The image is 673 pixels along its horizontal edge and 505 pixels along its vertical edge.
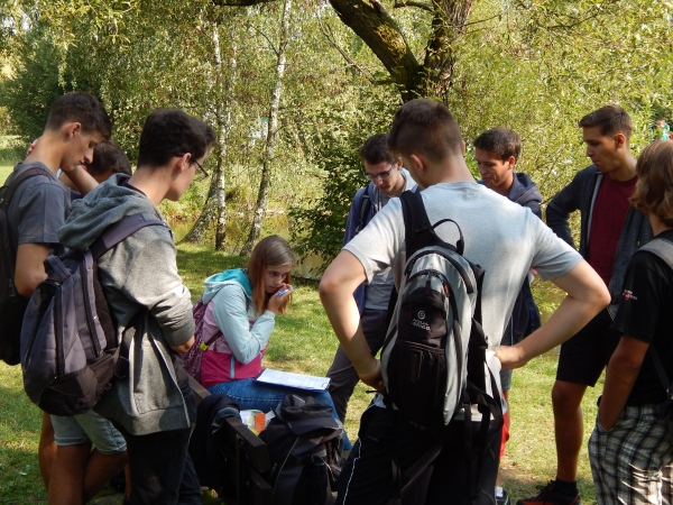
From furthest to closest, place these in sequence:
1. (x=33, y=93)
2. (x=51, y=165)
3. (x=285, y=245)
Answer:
(x=33, y=93) → (x=285, y=245) → (x=51, y=165)

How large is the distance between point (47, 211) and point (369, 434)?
69.8 inches

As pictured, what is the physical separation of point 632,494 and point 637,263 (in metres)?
0.93

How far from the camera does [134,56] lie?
1129 cm

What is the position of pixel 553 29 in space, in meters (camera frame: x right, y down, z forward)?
(2.44, -2.50, 8.45)

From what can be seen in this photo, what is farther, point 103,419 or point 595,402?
point 595,402

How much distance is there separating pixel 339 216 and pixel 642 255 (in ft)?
29.7

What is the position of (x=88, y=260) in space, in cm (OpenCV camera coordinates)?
(-88, 3, 267)

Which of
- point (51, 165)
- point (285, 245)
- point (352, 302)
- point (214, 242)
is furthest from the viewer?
point (214, 242)

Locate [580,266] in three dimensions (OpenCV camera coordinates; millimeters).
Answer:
(820, 47, 2529)

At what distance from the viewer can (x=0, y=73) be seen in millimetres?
22953

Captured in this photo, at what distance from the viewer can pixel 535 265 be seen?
101 inches

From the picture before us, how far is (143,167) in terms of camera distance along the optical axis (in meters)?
2.89

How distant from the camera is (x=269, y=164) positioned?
1440cm

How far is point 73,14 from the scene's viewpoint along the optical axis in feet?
26.7

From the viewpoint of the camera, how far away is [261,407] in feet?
13.2

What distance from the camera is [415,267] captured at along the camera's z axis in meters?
2.30

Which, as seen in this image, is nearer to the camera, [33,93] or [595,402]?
[595,402]

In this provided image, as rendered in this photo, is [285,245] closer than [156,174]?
No

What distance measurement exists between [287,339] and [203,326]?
12.5 ft

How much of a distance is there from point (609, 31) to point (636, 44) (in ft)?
1.18

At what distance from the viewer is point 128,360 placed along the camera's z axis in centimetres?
276

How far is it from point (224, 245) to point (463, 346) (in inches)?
559
